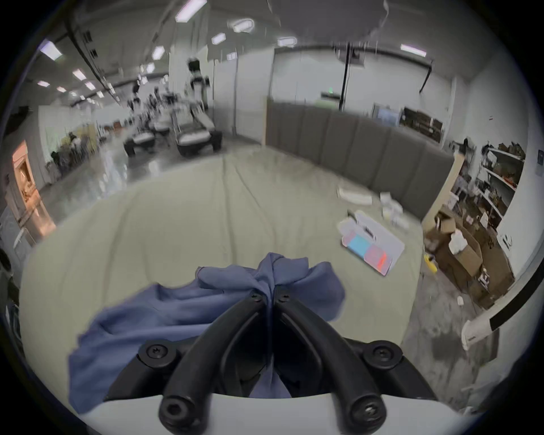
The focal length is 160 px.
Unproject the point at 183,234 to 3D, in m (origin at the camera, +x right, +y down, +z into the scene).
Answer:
(-0.248, 0.045, 0.406)

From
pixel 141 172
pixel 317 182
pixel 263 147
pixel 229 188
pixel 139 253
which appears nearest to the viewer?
pixel 139 253

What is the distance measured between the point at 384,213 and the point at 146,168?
2.90 meters

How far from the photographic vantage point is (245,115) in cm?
266.4

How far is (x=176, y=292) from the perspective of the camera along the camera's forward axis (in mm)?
264

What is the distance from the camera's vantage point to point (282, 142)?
993 mm

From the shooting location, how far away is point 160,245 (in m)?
0.36

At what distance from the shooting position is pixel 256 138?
9.095ft

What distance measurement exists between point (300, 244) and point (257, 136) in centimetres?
283.2

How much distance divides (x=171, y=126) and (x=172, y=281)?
5055 millimetres

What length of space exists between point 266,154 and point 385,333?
101.8 centimetres

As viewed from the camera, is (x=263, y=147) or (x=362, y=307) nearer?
(x=362, y=307)

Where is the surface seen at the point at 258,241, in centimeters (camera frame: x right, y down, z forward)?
(-3.6, 6.2, 41.0)

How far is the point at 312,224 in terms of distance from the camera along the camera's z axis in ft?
1.58

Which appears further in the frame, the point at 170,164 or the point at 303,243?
the point at 170,164

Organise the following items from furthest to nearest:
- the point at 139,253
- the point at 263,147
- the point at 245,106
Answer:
the point at 245,106 → the point at 263,147 → the point at 139,253

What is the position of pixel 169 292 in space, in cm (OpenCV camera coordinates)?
(-20.8, 15.0, 26.0)

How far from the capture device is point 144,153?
8.294 ft

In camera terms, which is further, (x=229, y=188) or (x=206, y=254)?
(x=229, y=188)

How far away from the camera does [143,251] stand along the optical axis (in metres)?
0.34

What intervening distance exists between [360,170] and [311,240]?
1.696 ft

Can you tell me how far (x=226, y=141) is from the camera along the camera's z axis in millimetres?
2893

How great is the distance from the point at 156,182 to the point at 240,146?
2282mm
